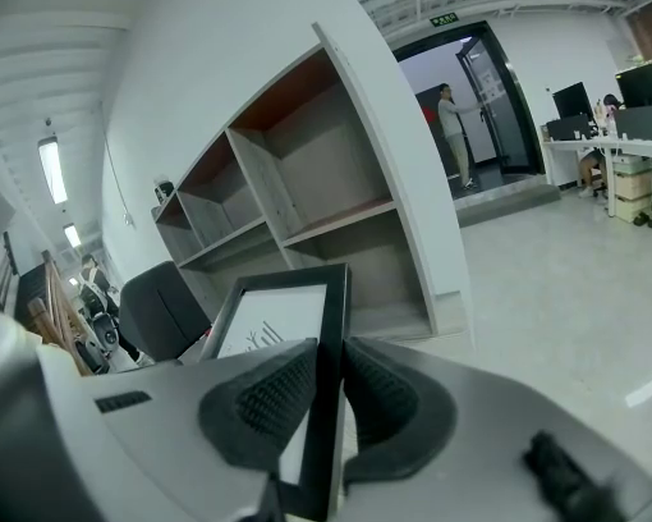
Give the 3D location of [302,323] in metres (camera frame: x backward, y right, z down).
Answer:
(-0.131, -0.016, 0.043)

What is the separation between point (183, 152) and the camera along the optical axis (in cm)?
56.8

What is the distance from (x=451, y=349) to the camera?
300 millimetres

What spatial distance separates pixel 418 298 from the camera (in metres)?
0.46

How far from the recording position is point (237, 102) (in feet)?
1.32

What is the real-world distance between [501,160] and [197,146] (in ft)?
11.26

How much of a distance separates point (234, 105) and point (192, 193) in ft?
0.98

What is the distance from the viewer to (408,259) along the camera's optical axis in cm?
43.4

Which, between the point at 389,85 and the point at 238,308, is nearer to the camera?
the point at 238,308

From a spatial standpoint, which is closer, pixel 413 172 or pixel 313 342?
pixel 313 342

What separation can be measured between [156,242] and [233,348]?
4.630 ft

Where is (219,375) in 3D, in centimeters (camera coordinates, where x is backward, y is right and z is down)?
(-6.4, -4.1, 4.4)

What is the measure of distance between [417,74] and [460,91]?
2.174 feet

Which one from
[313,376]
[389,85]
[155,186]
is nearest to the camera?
[313,376]

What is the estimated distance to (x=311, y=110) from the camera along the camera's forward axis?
1.162 ft

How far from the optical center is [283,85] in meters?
0.26

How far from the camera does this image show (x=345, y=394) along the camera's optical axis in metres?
0.11

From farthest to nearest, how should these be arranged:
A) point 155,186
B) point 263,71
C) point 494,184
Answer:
point 494,184, point 155,186, point 263,71

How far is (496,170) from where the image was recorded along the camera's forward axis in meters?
2.04

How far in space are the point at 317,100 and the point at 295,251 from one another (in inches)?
13.51

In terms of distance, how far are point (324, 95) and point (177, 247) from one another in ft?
2.64

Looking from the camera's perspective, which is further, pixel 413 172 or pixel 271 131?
pixel 271 131

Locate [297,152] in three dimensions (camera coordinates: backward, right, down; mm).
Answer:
(-417, -71, -258)
